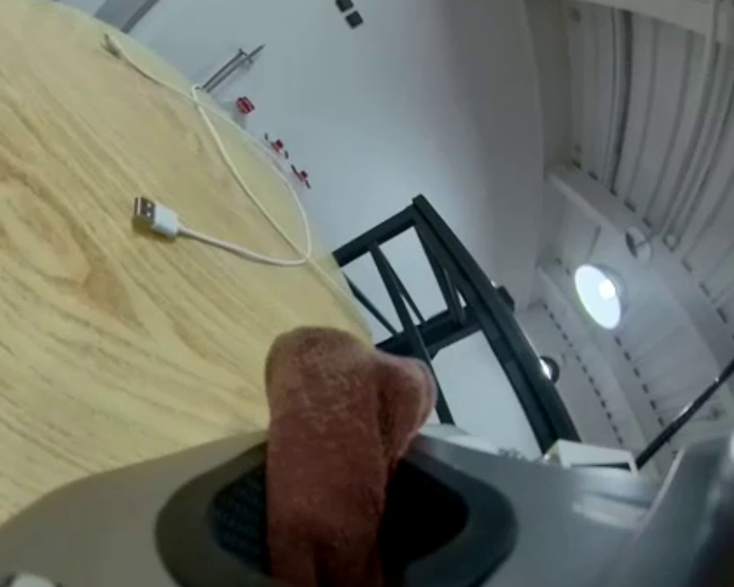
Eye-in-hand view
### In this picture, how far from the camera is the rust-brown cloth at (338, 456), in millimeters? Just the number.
65

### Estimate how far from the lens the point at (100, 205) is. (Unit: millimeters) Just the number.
81

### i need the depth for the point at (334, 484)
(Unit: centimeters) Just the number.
6

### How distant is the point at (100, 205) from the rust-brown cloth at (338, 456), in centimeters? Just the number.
15

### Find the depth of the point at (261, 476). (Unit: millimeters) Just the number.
67

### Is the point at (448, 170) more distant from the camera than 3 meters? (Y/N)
N

